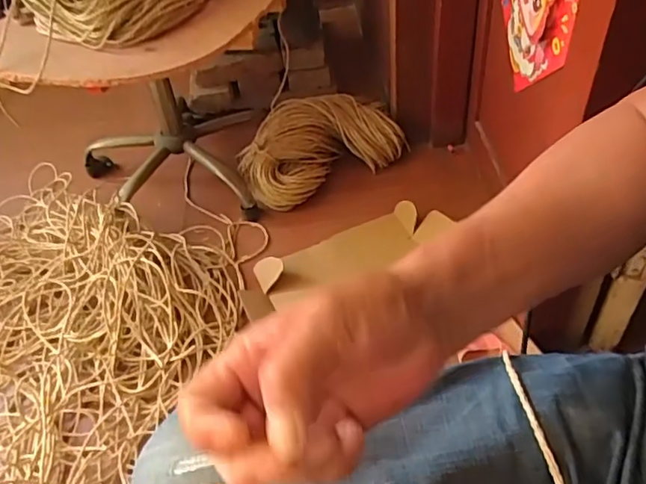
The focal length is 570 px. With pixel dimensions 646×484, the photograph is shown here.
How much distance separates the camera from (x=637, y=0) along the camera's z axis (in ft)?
1.667

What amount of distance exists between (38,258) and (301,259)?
20.09 inches

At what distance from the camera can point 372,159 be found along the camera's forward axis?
1266 mm

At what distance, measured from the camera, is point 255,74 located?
1.368 m

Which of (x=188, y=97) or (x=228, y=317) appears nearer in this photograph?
(x=228, y=317)

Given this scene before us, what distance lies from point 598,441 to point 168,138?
3.395ft

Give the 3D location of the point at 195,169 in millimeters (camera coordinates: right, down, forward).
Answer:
(-300, -170, 1334)

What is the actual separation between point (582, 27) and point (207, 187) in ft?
2.805

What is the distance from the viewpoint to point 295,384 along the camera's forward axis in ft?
0.802

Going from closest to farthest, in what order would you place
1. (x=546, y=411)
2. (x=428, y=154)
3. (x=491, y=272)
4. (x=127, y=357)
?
(x=491, y=272) < (x=546, y=411) < (x=127, y=357) < (x=428, y=154)

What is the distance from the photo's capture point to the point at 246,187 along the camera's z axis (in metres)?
1.160

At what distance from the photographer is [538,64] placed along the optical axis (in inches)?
33.29

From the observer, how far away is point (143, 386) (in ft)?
2.948

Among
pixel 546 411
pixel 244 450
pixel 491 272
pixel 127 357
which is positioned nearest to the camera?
pixel 244 450

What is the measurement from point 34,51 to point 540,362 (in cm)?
94.2

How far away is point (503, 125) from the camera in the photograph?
1026 millimetres

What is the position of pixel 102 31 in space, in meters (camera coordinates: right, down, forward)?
(-0.346, -0.329, 0.886)

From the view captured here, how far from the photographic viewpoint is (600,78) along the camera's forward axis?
555mm

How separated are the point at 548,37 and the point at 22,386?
0.969 meters

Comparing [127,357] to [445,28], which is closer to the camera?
[127,357]

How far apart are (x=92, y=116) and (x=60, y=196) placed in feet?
0.877

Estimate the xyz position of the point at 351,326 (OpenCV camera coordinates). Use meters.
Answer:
(0.013, 0.039, 0.261)

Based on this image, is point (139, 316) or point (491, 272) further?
point (139, 316)
